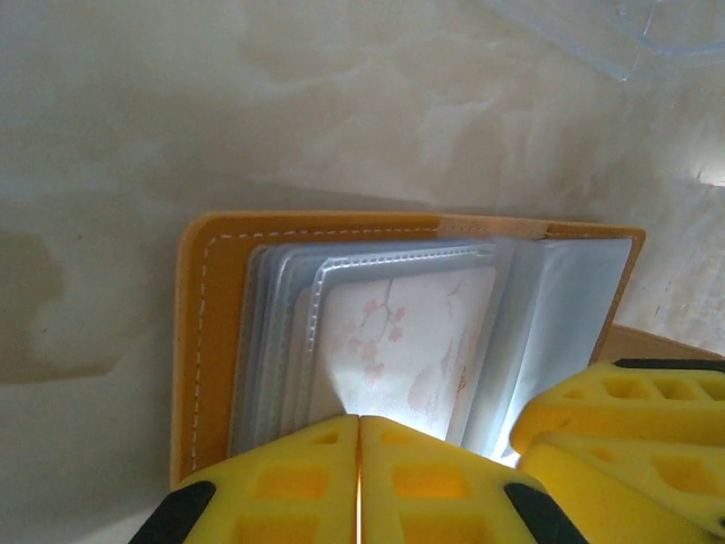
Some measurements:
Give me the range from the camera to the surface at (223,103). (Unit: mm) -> 68 millimetres
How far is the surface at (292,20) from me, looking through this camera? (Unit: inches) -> 2.8 inches
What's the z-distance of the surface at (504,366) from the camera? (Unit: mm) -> 128 millimetres
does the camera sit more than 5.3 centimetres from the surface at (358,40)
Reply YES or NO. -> YES
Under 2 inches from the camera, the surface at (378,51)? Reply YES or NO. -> NO
